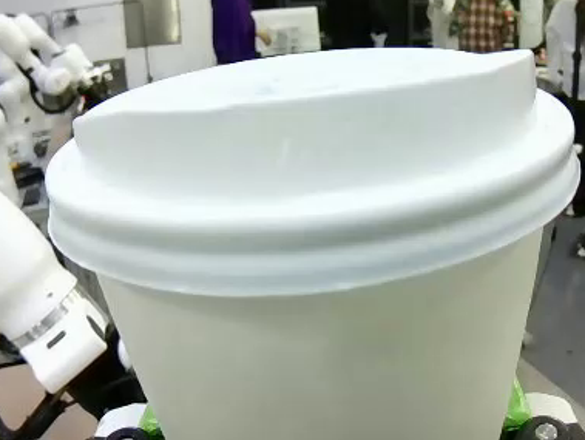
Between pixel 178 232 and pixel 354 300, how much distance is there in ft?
0.07

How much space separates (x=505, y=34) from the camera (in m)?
4.03

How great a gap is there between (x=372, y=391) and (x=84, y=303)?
44.8 centimetres

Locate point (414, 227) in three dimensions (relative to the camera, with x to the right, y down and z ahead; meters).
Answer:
(0.013, 0.001, 0.059)

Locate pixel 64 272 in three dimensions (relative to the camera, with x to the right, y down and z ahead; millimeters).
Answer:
(-206, 48, 479)

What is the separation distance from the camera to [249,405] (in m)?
0.07

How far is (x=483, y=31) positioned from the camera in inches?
159.01

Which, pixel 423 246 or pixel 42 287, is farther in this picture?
pixel 42 287

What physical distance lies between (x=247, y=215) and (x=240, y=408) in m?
0.03

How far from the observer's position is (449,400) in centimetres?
7.5

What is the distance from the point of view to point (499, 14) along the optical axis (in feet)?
13.04

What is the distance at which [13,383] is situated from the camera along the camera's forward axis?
814mm

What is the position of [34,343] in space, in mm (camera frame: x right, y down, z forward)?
(-222, 107, 442)

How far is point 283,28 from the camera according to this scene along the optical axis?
4.77 metres

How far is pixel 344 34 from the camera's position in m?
4.29

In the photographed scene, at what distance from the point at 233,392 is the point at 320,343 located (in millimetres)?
15

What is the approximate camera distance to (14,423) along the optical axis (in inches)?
28.58

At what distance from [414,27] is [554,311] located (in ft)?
17.22

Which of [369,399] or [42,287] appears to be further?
[42,287]

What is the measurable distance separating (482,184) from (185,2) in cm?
658.9

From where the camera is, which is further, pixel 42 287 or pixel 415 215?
pixel 42 287
